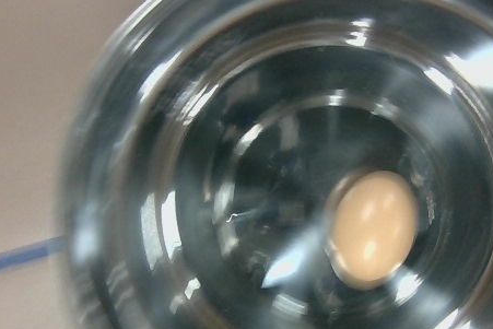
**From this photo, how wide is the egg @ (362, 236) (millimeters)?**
51 millimeters

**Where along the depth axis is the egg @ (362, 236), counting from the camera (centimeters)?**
29.3 centimeters

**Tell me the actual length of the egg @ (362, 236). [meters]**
0.075 meters

